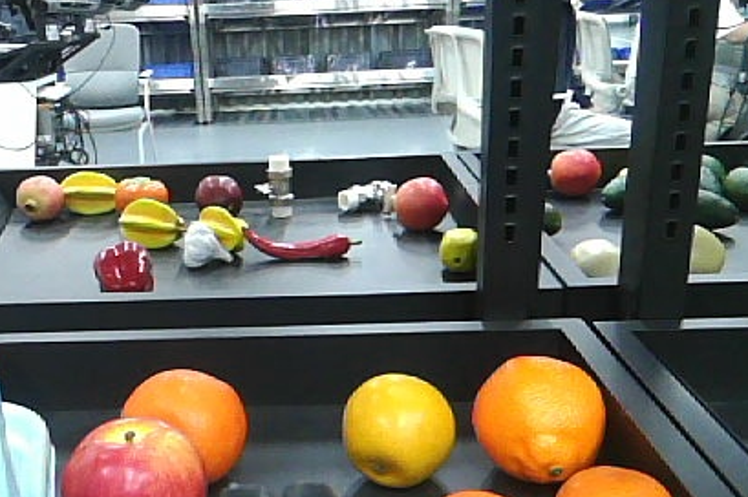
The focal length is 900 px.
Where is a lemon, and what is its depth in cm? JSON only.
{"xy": [397, 419], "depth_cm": 65.8}
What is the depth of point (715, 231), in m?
1.290
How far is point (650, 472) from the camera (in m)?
0.604
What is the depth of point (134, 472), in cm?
57.8
